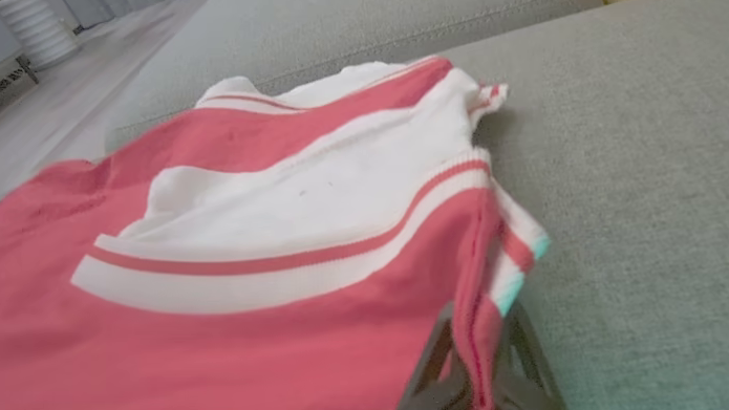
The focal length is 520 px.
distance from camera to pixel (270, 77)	55.3 cm
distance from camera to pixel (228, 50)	60.2 cm
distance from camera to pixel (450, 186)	11.3 cm
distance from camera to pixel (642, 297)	11.9 cm
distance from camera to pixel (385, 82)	26.5 cm
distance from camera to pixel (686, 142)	15.9 cm
